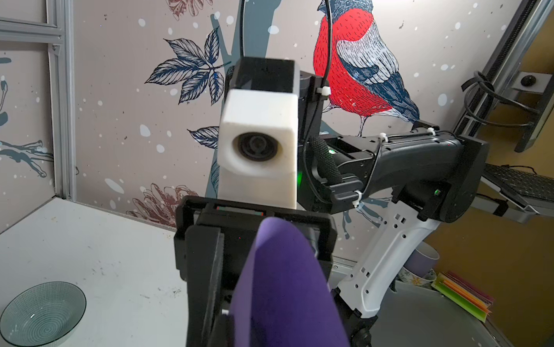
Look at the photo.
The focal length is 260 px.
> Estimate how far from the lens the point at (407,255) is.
47.0cm
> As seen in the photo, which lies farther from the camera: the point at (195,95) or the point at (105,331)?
the point at (195,95)
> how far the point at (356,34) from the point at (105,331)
78.0cm
